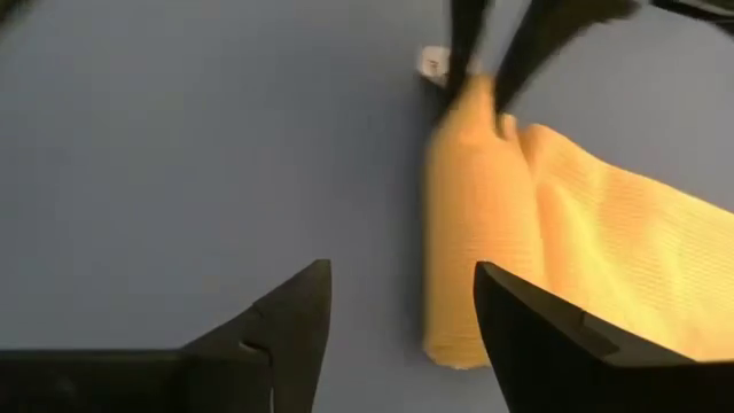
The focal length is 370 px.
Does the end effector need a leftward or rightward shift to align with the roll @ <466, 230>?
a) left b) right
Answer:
b) right
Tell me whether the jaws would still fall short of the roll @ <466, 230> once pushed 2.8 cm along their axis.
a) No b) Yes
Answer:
b) Yes
